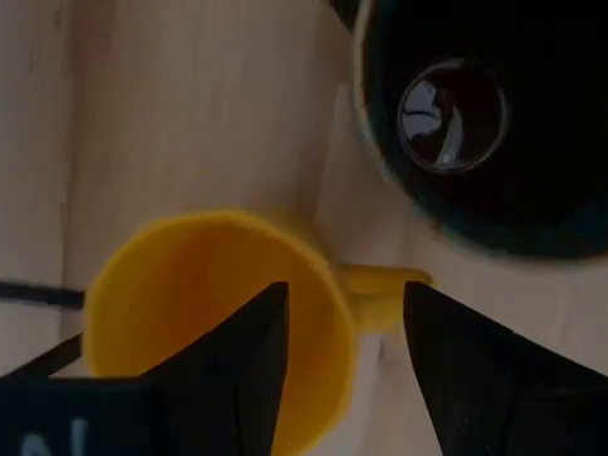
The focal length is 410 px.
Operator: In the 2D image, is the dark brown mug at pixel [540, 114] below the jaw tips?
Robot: no
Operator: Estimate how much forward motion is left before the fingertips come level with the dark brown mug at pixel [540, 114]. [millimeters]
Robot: around 82mm
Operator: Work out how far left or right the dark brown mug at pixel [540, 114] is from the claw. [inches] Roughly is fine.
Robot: right: 3in
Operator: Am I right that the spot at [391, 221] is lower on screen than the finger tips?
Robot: no
